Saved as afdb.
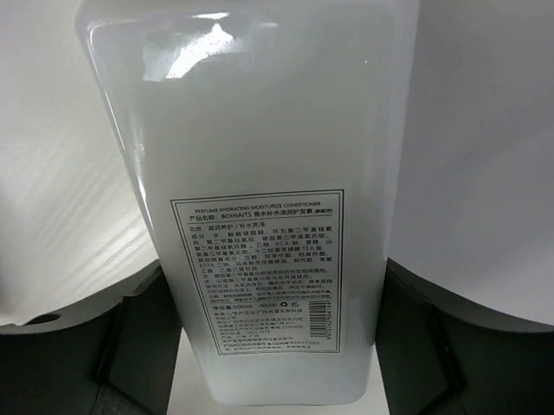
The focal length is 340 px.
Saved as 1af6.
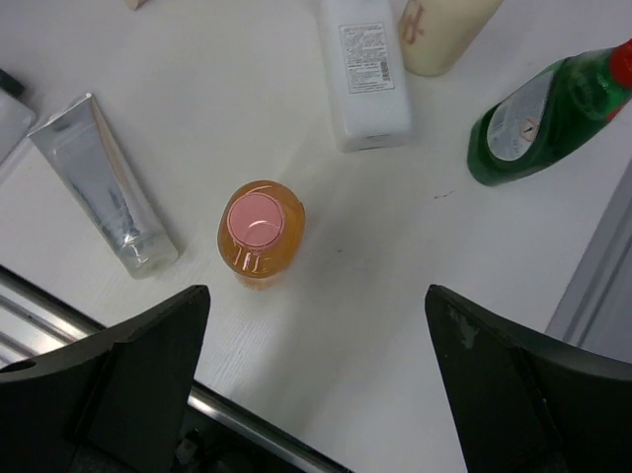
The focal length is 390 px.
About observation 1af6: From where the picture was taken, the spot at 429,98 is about 43.2 cm away.
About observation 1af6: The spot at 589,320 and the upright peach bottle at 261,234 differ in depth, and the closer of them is the upright peach bottle at 261,234.
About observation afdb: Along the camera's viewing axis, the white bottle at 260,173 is 8.7 cm out.
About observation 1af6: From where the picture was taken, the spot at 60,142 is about 38.4 cm away.
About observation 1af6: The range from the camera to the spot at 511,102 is 35.9 cm.
